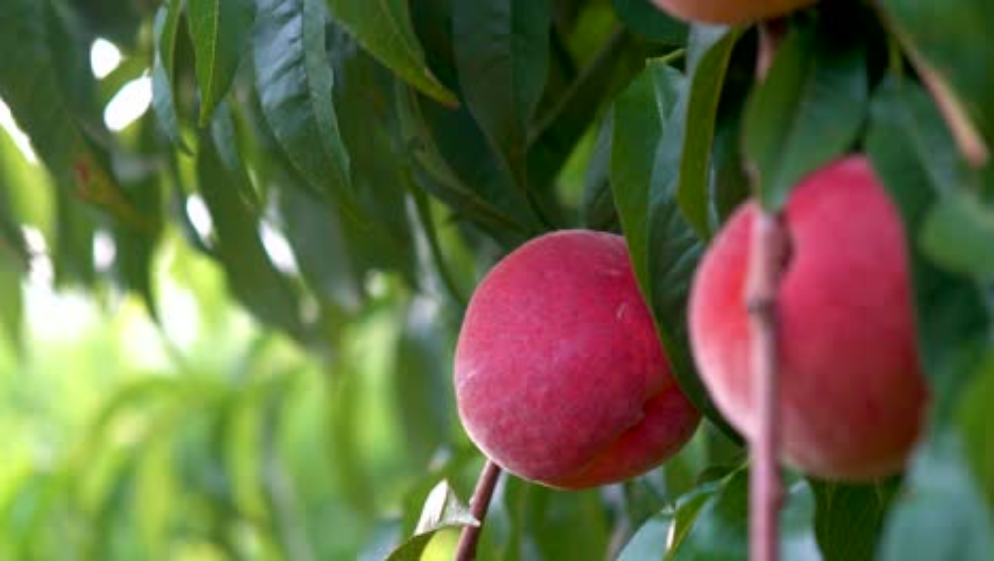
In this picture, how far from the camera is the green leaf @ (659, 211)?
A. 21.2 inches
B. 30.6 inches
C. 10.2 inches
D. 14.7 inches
B. 30.6 inches

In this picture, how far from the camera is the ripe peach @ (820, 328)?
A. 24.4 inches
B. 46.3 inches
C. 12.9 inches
A. 24.4 inches

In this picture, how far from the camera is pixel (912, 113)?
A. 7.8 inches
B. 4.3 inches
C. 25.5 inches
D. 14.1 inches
C. 25.5 inches

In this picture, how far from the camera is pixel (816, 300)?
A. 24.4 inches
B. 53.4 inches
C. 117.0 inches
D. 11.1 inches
A. 24.4 inches

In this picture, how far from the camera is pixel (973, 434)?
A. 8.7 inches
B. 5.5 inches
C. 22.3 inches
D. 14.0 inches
C. 22.3 inches

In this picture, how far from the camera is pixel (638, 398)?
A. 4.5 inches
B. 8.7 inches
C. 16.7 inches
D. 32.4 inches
D. 32.4 inches

